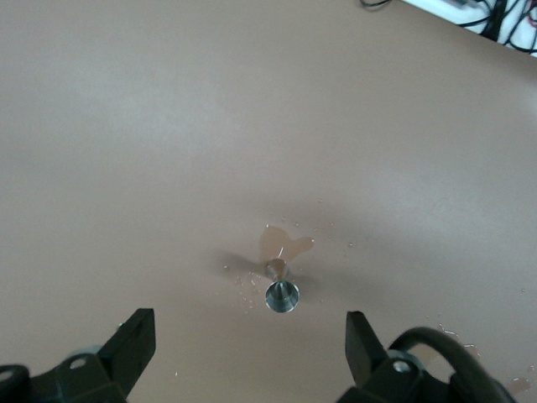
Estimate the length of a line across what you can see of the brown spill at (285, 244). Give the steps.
Physical size ≈ 9.3 cm
Endpoints: (259, 244), (313, 244)
Size in pixels = 313 - 259 = 54 px
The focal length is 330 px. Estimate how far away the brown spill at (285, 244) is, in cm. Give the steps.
Distance from the camera = focal length × physical size / size in pixels = 330 × 9.3 / 54 = 56.8 cm
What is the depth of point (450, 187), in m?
0.568
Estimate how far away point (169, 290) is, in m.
0.563
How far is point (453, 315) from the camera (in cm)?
60.0
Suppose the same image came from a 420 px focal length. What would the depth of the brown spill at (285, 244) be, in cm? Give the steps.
Distance from the camera = focal length × physical size / size in pixels = 420 × 9.3 / 54 = 72.3 cm
